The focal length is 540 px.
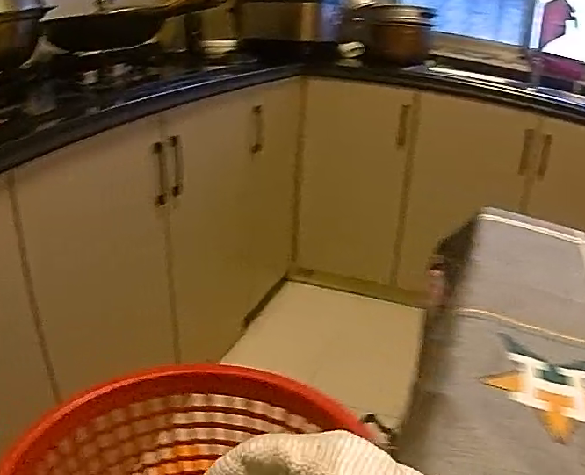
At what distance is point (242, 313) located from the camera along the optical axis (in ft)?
5.171

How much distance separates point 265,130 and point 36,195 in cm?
82.7

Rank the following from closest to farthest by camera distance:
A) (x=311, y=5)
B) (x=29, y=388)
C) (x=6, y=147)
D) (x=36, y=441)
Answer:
(x=36, y=441)
(x=6, y=147)
(x=29, y=388)
(x=311, y=5)

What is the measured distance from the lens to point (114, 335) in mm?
978

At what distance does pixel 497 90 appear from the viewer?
1476 mm

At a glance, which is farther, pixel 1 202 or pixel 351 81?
pixel 351 81

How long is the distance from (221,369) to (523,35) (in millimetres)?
2094

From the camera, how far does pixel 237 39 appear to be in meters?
1.694

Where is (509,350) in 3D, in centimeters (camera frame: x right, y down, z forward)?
(15.4, 7.5, 35.4)

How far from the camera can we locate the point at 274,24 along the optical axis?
1.611m

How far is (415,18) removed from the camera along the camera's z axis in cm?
178.2

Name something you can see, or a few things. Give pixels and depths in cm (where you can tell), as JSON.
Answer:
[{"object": "red mesh basket", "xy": [90, 460]}, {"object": "cluttered black counter", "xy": [2, 144], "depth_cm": 65.2}]

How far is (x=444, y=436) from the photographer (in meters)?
0.269

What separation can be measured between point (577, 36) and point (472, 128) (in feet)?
2.646

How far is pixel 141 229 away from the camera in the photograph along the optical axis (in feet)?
3.339

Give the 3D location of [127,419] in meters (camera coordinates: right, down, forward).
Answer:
(-0.101, 0.105, 0.301)

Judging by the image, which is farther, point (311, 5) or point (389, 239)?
point (389, 239)

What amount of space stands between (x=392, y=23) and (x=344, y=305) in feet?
3.346
